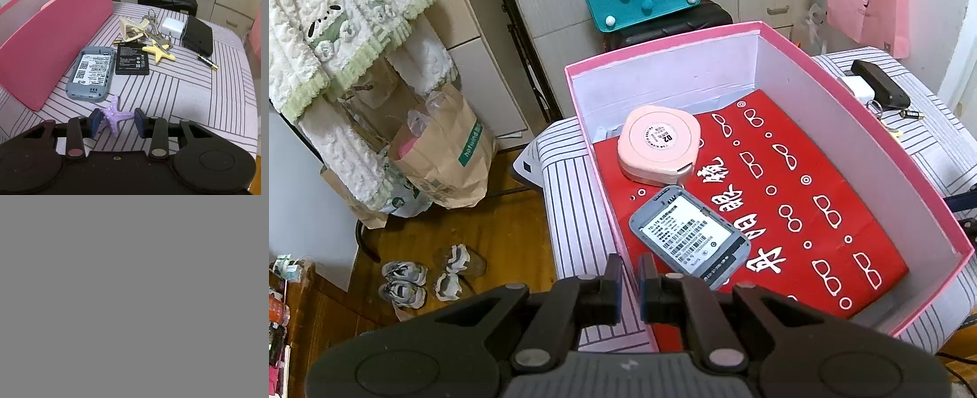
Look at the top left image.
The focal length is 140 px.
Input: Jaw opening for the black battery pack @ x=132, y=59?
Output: 0.050 m
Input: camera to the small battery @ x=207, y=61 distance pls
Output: 0.206 m
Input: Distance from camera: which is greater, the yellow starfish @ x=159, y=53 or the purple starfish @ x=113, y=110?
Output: The yellow starfish
